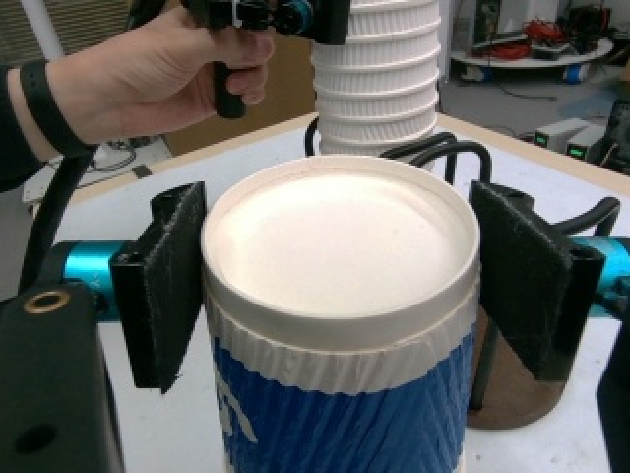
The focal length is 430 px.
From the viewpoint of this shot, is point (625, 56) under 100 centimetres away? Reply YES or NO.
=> NO
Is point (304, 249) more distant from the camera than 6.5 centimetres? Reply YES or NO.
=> YES
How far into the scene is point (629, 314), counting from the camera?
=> 6.9 centimetres
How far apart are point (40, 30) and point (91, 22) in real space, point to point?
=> 33.4 centimetres
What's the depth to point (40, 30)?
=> 170.8 centimetres
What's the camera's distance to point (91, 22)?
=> 198.7 centimetres
